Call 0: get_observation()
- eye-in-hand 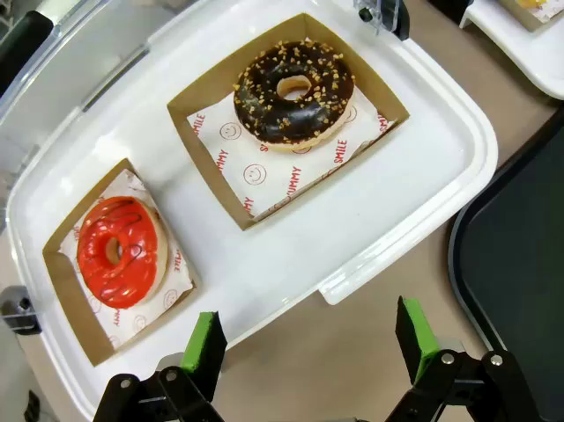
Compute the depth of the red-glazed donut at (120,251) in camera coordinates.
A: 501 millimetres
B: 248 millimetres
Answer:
B
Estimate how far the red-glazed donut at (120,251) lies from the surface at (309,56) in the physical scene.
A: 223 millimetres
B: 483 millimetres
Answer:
A
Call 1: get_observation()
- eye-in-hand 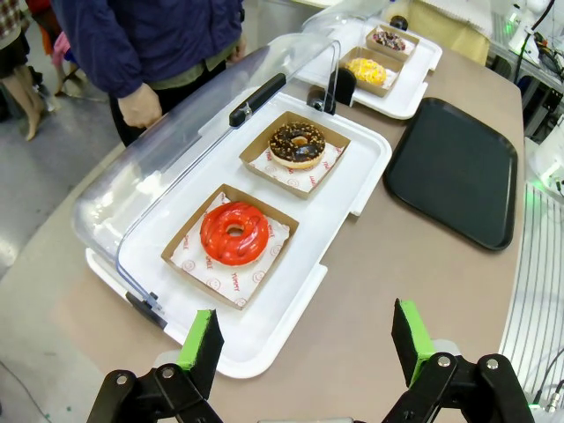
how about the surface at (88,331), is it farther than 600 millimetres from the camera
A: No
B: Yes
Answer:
A
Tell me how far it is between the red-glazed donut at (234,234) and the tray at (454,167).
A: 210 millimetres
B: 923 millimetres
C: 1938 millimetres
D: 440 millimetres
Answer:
D
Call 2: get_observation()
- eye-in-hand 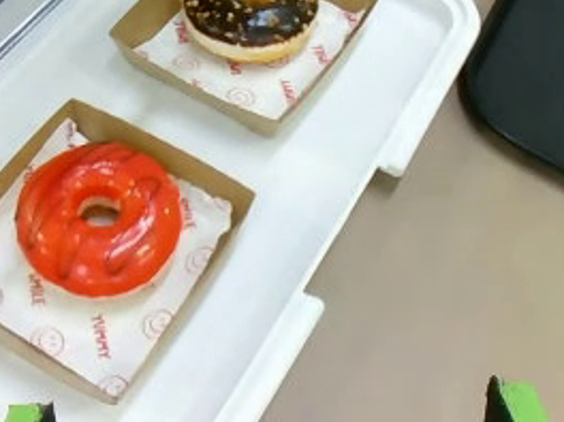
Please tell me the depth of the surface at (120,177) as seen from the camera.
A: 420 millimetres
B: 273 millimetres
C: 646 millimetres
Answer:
A
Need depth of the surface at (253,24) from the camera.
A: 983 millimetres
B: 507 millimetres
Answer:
B
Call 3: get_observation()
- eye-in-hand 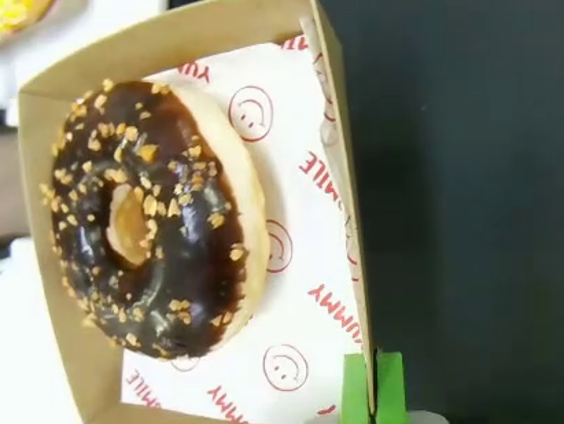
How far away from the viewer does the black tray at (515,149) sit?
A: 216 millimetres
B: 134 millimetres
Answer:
A
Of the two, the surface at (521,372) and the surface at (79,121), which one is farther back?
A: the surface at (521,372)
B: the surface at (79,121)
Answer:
A
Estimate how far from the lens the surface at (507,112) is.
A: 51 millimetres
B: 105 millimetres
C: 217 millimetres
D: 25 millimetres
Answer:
C
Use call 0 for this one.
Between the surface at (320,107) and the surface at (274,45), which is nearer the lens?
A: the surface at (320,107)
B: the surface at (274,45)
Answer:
A
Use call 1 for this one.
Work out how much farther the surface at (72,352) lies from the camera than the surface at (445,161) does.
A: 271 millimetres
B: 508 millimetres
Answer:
B
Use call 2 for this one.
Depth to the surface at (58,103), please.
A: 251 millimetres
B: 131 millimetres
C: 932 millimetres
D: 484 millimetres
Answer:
D
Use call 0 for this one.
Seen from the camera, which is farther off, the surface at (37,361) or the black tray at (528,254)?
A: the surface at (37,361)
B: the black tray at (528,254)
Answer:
A
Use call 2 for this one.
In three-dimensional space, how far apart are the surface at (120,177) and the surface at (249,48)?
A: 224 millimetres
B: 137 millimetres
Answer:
B
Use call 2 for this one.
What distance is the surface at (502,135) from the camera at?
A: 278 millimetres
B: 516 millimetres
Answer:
B
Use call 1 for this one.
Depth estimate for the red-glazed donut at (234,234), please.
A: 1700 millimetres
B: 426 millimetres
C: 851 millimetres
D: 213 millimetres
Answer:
B
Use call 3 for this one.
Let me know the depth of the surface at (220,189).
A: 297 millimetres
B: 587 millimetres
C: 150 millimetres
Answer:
C
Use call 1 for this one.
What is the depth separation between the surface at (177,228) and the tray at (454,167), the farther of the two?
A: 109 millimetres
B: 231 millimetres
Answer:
A
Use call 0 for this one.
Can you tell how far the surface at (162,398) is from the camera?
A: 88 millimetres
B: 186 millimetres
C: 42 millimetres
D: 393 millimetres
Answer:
A
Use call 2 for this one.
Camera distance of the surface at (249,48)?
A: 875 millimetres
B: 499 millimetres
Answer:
B
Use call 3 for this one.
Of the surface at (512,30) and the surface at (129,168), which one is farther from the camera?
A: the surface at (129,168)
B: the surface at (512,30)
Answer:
B
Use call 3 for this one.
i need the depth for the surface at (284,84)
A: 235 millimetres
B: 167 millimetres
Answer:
B
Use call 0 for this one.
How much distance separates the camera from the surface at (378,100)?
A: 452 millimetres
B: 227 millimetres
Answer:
B
